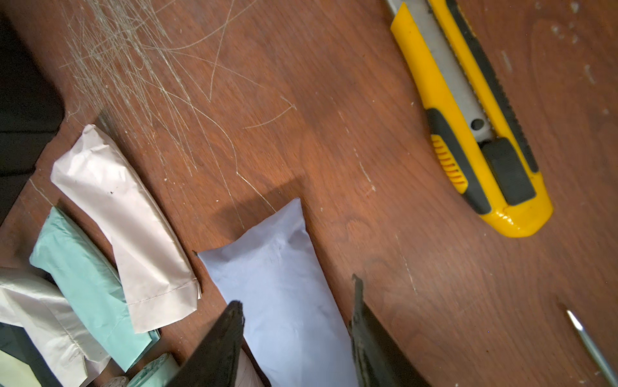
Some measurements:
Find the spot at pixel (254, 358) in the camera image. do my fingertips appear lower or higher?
higher
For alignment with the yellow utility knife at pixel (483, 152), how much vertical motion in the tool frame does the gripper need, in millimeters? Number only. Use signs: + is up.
55
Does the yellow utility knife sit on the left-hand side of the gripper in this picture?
no
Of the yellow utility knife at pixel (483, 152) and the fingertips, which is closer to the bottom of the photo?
the fingertips
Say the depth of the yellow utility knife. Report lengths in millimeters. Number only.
110
